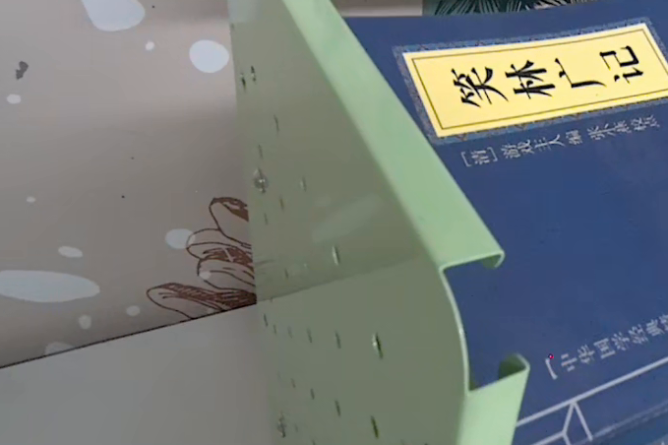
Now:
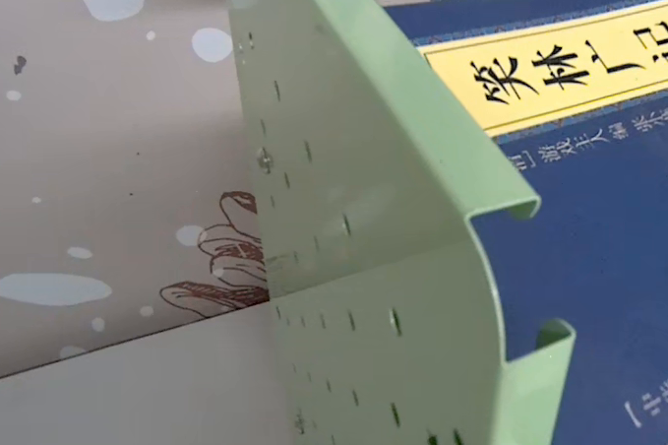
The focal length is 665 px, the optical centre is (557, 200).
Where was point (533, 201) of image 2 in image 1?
[498, 254]
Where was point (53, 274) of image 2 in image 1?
[43, 271]
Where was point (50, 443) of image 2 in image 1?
[34, 437]
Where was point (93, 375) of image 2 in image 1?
[79, 372]
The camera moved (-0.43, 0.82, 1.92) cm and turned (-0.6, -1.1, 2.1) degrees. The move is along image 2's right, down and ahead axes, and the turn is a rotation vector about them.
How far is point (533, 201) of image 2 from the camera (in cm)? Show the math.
In image 1: (498, 254)
Lens distortion: small
With the camera's turn undone = (498, 254) rotated by (0.6, 1.1, -2.1) degrees = (513, 249)
Parallax in y = 249 - 201 = 48 px
Pixels from centre = 249 - 200 = 49 px
Depth = (focal length × move down - pixels from centre × move ahead) / parallax = (665 × 0.82 - 49 × 1.92) / 48 = (545.3 - 94.08) / 48 = 451.22 / 48 = 9.4 cm
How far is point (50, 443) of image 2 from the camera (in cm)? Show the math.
In image 1: (34, 437)
Lens distortion: small, but non-square pixels can throw off triangulation
Depth by eye ≈ 42.9 cm
